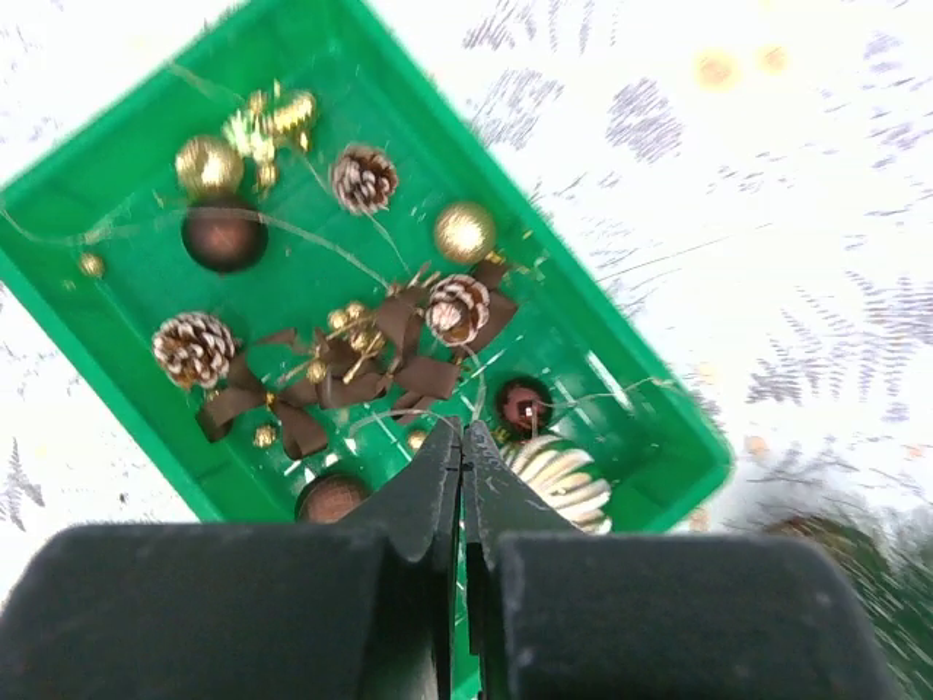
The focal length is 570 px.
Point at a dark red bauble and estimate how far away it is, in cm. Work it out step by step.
Location: (225, 241)
Edge pixels: (225, 194), (225, 271)
Apparent size = 271 - 194 = 77 px
Real size ~ 4.5 cm
Depth = focal length * real size / apparent size = 570 * 4.5 / 77 = 33.3 cm
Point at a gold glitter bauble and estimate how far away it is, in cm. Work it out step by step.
Location: (464, 229)
Edge pixels: (465, 203), (465, 264)
Apparent size = 264 - 203 = 61 px
Real size ~ 3.6 cm
Depth = focal length * real size / apparent size = 570 * 3.6 / 61 = 33.6 cm
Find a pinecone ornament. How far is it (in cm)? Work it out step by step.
Location: (458, 302)
Edge pixels: (437, 335), (477, 281)
Apparent size = sqrt((477 - 437)**2 + (335 - 281)**2) = 67 px
Real size ~ 4.0 cm
Depth = focal length * real size / apparent size = 570 * 4.0 / 67 = 34.0 cm
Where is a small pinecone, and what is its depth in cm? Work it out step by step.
Location: (193, 346)
Edge pixels: (166, 320), (222, 377)
Apparent size = sqrt((222 - 166)**2 + (377 - 320)**2) = 80 px
Real size ~ 4.4 cm
Depth = focal length * real size / apparent size = 570 * 4.4 / 80 = 31.4 cm
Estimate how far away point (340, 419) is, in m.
0.361
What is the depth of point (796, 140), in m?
0.380
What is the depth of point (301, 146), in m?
0.355
